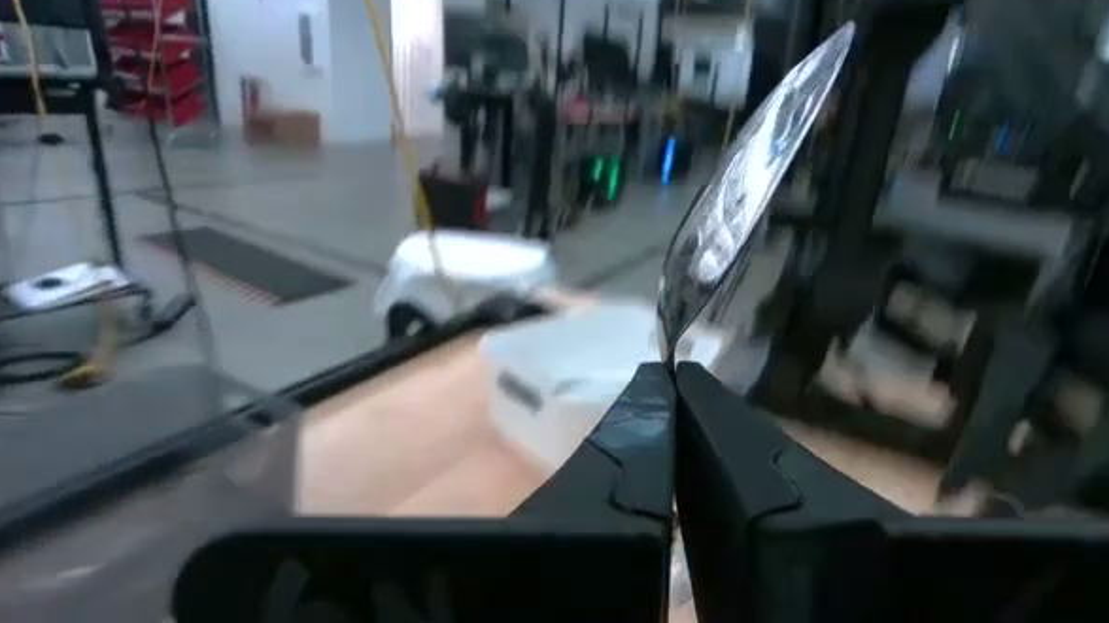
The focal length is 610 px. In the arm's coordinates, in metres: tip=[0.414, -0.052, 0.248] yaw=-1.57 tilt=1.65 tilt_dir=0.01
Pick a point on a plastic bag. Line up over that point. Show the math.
Plastic bag: at (756, 151)
Going straight down, the gripper lands at: (662, 394)
Error right in the image: about 0.010 m
Error up in the image: about 0.005 m
Image right, in the arm's axes = (cos(yaw), sin(yaw)) = (cos(-1.57), sin(-1.57)) = (0.001, -1.000)
Image up, in the arm's axes = (-sin(yaw), cos(yaw)) = (1.000, 0.001)
Move = error right * image right + error up * image up = 0.010 * (0.001, -1.000) + 0.005 * (1.000, 0.001) = (0.005, -0.010) m
Target = tip + move = (0.414, -0.052) + (0.005, -0.010) = (0.419, -0.062) m
Distance to move = sqrt(0.005^2 + (-0.010)^2) = 0.011 m
Lined up already (within 0.02 m)? 0.011 < 0.02, so yes
